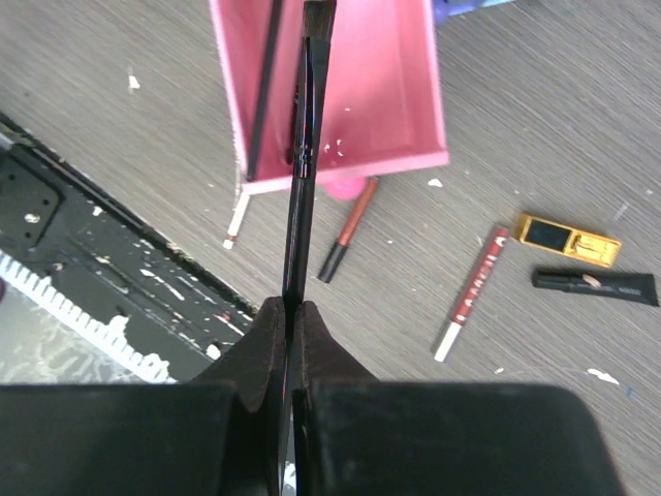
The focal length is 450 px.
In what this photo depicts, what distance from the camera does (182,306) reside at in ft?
1.406

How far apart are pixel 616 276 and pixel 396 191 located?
0.652 feet

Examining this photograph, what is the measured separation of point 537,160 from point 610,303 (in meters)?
0.143

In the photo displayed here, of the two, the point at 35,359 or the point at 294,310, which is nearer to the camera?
the point at 294,310

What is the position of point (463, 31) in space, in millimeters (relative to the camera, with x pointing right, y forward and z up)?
(105, 365, 173)

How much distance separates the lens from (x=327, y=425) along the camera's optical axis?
3.6 cm

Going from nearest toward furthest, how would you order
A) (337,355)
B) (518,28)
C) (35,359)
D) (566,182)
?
(337,355), (518,28), (566,182), (35,359)

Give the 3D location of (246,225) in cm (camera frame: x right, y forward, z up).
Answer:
(-7.8, 40.9, 2.0)

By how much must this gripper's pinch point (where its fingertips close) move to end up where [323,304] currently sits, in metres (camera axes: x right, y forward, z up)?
(0.007, 0.273, -0.033)

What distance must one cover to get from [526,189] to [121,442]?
0.405 meters

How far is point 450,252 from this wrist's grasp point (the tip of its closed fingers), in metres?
0.283

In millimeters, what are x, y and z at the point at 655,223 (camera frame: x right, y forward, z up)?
(269, 389, 20)

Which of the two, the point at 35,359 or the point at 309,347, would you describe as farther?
the point at 35,359

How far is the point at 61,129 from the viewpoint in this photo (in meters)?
0.399

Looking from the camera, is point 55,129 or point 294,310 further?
point 55,129

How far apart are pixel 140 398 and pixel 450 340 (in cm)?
40.8

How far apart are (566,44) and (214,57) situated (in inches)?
11.21

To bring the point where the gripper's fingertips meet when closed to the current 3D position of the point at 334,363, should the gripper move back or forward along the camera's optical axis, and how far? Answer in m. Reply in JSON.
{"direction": "back", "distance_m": 0.059}

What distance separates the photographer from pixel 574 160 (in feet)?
1.253

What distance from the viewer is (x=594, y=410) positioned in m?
0.429

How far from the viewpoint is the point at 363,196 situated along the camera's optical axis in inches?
15.37

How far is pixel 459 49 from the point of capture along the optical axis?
36.8cm

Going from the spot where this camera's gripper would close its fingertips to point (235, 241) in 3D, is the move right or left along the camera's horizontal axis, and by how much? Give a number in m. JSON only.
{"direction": "left", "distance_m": 0.074}

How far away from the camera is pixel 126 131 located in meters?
0.396

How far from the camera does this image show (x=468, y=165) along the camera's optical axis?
38.7 centimetres

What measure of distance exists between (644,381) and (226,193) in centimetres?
41.5

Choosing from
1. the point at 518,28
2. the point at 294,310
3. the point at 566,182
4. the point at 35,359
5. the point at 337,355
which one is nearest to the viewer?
the point at 337,355
